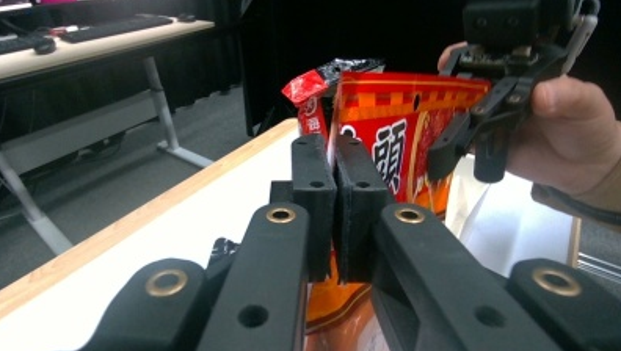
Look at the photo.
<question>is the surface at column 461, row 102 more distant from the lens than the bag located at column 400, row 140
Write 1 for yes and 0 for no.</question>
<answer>1</answer>
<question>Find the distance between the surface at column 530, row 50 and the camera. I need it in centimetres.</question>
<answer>22.3cm</answer>
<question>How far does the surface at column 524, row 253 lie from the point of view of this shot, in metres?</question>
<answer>0.437m</answer>
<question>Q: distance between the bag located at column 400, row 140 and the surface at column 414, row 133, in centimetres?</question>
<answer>1.4cm</answer>
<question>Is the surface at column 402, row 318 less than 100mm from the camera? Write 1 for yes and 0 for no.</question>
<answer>1</answer>
